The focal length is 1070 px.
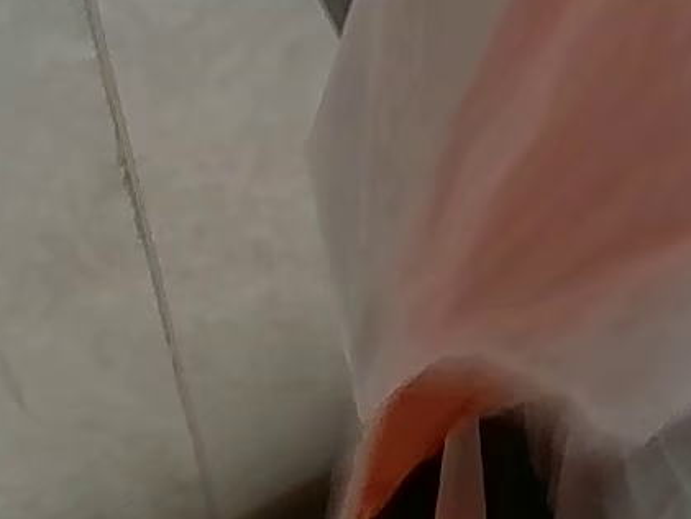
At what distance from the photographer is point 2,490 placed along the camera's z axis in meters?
0.521

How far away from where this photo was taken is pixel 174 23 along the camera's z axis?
1.289 feet

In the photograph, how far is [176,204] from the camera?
445 mm

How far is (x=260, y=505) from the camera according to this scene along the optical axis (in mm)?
590

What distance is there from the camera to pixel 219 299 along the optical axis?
0.486 metres

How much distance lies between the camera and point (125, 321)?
0.476 meters

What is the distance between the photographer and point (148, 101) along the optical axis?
0.409 m

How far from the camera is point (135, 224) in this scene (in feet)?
1.458
